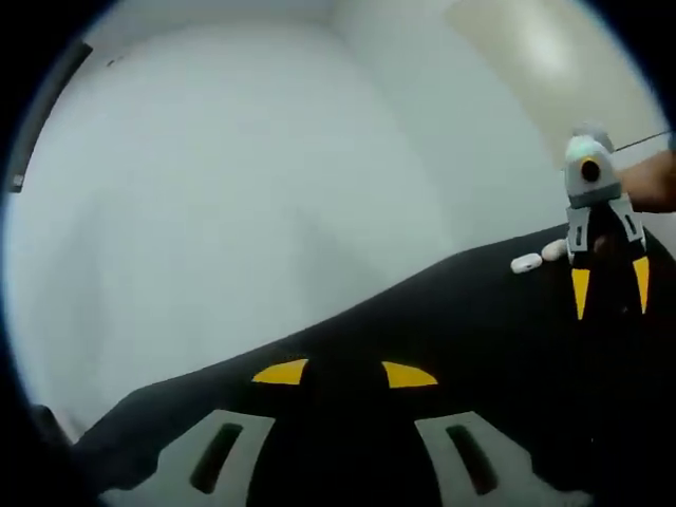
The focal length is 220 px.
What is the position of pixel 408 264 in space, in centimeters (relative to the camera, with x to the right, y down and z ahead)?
(20.5, 1.4, 72.5)

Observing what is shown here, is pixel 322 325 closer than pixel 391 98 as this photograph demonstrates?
Yes

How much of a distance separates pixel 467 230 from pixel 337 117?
64.0cm

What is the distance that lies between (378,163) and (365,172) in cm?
7.6

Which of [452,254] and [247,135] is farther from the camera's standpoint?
[452,254]

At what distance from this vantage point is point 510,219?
0.591m

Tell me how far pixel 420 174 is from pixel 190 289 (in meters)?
0.878

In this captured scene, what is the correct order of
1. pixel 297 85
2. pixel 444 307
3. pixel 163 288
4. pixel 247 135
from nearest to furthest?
1. pixel 444 307
2. pixel 163 288
3. pixel 247 135
4. pixel 297 85

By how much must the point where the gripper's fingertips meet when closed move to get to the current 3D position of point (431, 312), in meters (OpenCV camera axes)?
(0.133, 0.029, 0.196)

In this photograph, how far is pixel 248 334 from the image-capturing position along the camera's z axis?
50.4 centimetres

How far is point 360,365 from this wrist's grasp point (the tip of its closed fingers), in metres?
0.131

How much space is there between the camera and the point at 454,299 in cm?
33.1

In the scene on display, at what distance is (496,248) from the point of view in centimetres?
56.1

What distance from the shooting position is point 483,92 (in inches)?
18.68

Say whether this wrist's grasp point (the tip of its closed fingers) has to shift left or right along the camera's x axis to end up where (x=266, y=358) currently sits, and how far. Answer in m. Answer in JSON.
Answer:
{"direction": "left", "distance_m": 0.148}

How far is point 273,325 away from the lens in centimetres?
53.3

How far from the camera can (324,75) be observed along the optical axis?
2.324 feet

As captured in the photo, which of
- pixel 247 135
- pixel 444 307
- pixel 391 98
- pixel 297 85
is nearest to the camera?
pixel 444 307

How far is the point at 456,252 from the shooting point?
2.693ft

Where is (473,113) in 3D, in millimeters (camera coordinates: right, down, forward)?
(431, -497, 544)

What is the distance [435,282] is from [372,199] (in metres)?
0.345

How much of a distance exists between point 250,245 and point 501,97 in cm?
88.4

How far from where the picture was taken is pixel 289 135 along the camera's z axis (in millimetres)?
617

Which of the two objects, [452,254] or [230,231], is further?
[452,254]

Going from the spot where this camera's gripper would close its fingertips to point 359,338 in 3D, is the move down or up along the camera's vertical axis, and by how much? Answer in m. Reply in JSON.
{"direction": "down", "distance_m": 0.070}

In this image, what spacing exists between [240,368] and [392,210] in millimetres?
635

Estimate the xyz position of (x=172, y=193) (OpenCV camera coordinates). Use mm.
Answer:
(-471, -180, 451)
